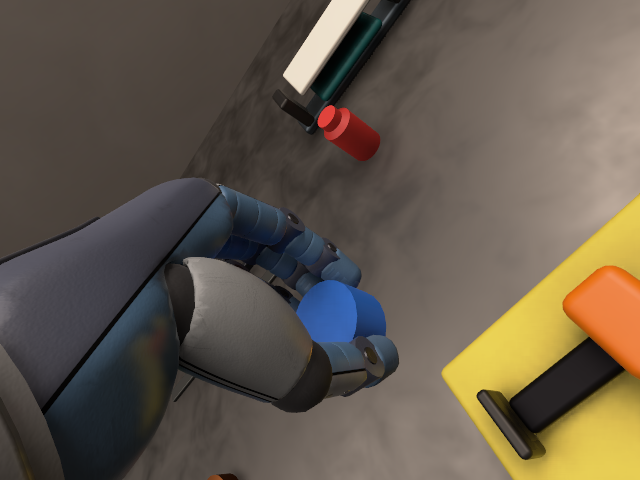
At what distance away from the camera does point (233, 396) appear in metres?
0.459

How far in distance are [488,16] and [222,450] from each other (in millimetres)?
531

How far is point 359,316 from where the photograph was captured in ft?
0.458

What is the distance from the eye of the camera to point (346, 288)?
147 millimetres

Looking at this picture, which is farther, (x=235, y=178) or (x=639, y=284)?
(x=235, y=178)

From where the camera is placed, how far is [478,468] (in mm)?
250

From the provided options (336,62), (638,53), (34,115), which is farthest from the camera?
(34,115)

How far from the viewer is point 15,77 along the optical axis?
1.216 m

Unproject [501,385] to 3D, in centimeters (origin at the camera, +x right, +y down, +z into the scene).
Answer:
(11.5, 9.2, 24.5)

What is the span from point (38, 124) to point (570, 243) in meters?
1.600

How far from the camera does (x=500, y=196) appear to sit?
0.973 feet

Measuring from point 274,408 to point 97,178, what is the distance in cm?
143.4

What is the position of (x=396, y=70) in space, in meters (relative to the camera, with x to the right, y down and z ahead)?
(0.085, -0.188, 0.429)

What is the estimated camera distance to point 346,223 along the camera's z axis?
411 mm

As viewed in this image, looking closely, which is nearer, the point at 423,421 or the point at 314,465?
the point at 423,421

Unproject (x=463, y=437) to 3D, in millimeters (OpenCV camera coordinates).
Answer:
(98, 134, 263)

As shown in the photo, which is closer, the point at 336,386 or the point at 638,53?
the point at 336,386

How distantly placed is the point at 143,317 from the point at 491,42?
0.387m

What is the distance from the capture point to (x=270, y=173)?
0.558 m

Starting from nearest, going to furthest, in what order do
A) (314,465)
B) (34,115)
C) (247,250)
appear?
(247,250)
(314,465)
(34,115)

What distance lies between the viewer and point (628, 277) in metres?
0.185

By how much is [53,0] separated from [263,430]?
1.375m

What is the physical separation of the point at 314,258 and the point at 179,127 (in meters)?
1.521
